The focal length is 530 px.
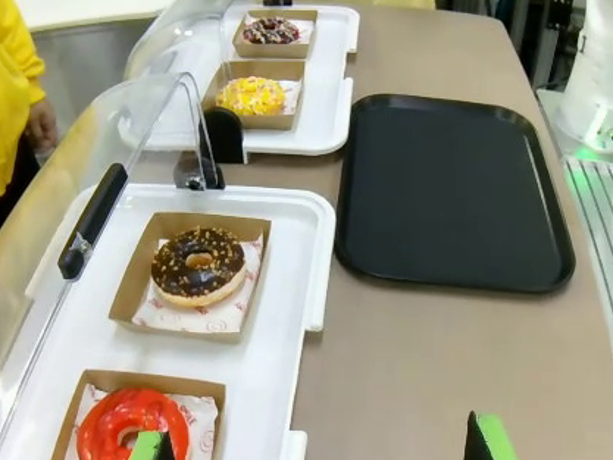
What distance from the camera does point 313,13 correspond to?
3.079 ft

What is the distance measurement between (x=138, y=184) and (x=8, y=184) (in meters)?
0.273

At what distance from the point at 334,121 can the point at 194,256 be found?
28.6 cm

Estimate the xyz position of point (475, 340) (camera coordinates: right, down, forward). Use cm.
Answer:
(16.1, 10.2, 47.9)

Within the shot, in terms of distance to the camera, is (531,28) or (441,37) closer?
(441,37)

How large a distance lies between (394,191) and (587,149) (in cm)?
51.9

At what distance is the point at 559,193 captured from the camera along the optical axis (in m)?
0.625

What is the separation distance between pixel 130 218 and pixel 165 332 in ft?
0.616

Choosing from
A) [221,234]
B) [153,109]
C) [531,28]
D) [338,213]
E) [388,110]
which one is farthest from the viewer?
[531,28]

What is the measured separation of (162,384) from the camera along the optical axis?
419 millimetres

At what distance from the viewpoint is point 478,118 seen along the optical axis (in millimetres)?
736

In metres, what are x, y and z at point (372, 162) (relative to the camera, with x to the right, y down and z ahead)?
(0.083, -0.086, 0.666)

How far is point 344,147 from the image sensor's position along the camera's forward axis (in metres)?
0.683

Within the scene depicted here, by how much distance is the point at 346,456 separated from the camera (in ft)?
1.324

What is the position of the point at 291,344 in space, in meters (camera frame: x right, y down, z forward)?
(-0.013, 0.104, 0.476)

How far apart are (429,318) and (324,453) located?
17.0 centimetres

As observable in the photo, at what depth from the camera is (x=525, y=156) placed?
678 millimetres

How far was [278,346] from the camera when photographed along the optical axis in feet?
1.560

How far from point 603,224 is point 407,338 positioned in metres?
0.505

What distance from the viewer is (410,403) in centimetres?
43.7

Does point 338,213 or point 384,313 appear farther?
point 338,213

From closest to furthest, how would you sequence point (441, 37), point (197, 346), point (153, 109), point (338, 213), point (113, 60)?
point (153, 109), point (197, 346), point (338, 213), point (441, 37), point (113, 60)

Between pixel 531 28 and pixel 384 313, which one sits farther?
pixel 531 28
